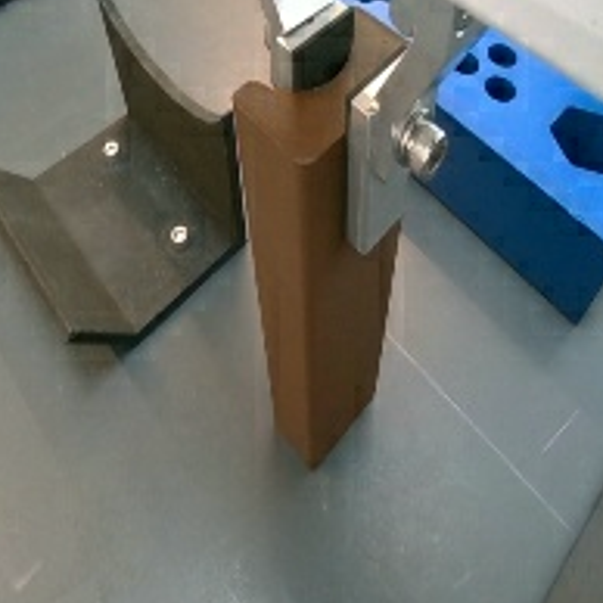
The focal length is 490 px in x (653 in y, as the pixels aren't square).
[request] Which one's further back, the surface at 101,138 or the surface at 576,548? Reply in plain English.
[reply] The surface at 101,138.
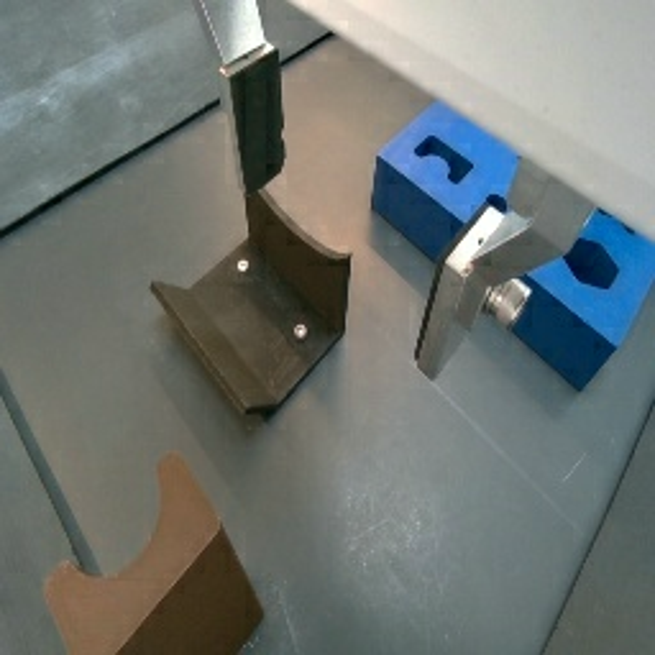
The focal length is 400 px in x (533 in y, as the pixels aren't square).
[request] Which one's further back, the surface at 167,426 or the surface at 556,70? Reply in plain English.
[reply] The surface at 167,426.
